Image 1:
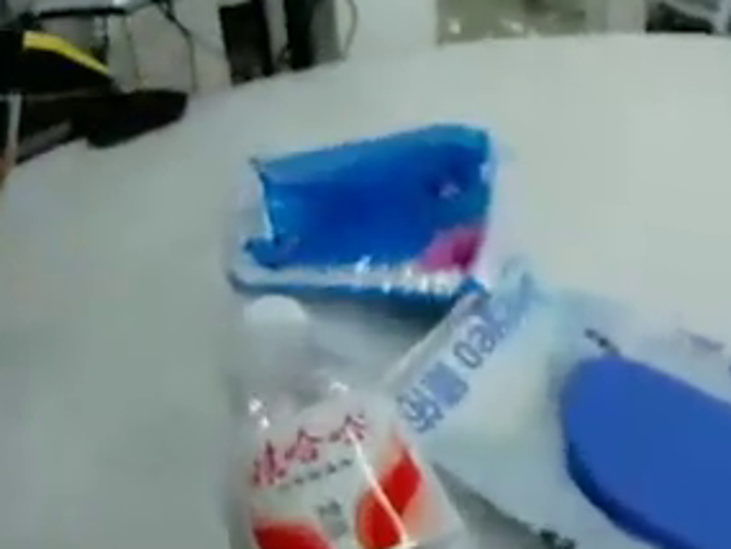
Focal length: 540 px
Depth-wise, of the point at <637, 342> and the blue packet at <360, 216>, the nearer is the point at <637, 342>.
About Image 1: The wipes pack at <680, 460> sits 15.7 centimeters from the camera.
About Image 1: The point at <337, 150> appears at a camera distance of 27.4 centimeters.
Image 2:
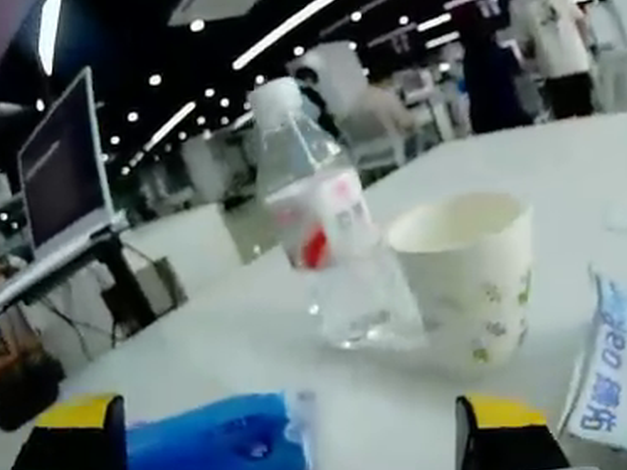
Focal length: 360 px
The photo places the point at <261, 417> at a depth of 13.0 centimeters.
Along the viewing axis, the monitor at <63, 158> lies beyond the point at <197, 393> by 22.7 centimeters.
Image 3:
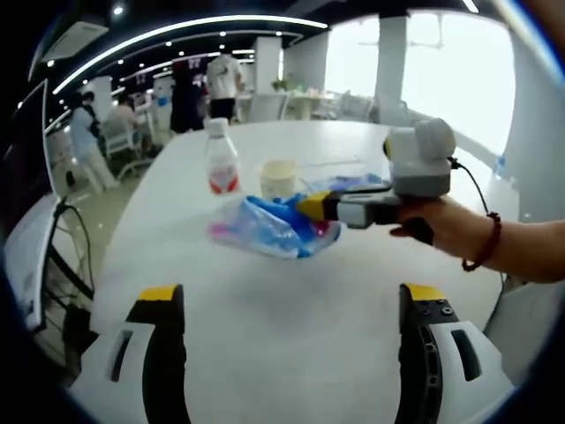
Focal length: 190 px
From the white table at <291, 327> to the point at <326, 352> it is 5.1 centimeters.
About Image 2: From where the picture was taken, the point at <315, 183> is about 19.7 centimeters away.
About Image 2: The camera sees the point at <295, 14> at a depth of 383.3 centimeters.
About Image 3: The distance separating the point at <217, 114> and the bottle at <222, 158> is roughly 242.1 centimeters.
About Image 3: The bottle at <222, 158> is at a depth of 25.3 centimeters.
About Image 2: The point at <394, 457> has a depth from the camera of 13.4 centimeters.
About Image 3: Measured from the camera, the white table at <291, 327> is 18.5 centimeters away.
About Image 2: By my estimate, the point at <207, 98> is 438.4 centimeters from the camera.
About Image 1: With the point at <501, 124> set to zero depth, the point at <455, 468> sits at -22.9 centimeters.
